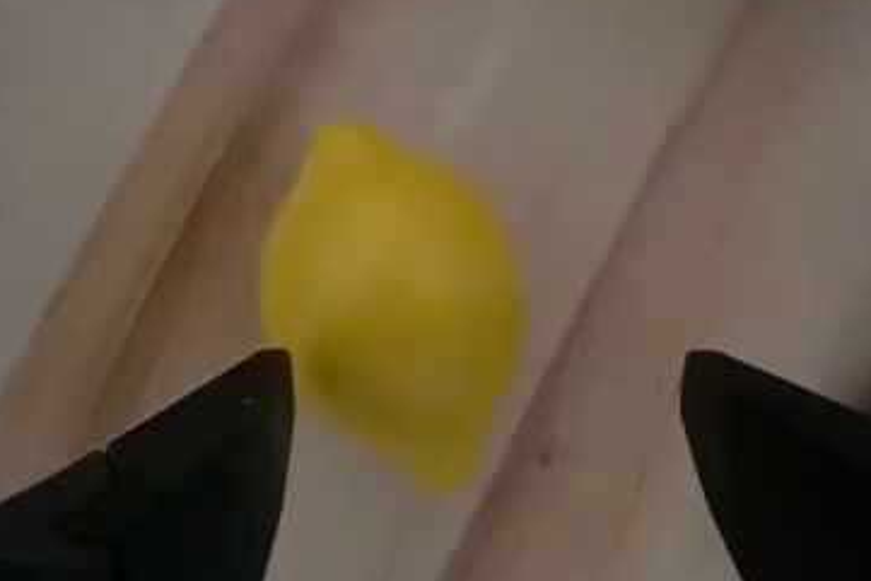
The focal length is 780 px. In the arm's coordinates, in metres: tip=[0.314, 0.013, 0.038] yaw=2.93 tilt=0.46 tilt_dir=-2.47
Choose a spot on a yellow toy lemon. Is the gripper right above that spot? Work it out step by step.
Yellow toy lemon: at (392, 283)
Going straight down, the gripper lands at: (409, 359)
Offset right in the picture ≈ -0.003 m
Offset up in the picture ≈ 0.015 m
Picture right, in the arm's axes = (cos(yaw), sin(yaw)) = (cos(2.93), sin(2.93)) = (-0.978, 0.210)
Picture up, in the arm's axes = (-sin(yaw), cos(yaw)) = (-0.210, -0.978)
Move = offset right × picture right + offset up × picture up = -0.003 × (-0.978, 0.210) + 0.015 × (-0.210, -0.978) = (0.000, -0.015) m
Target = tip + move = (0.314, 0.013) + (0.000, -0.015) = (0.314, -0.002) m
Distance to move = √(0.000² + (-0.015)²) = 0.015 m
Lined up (within 0.02 m)? 0.015 < 0.02, so yes
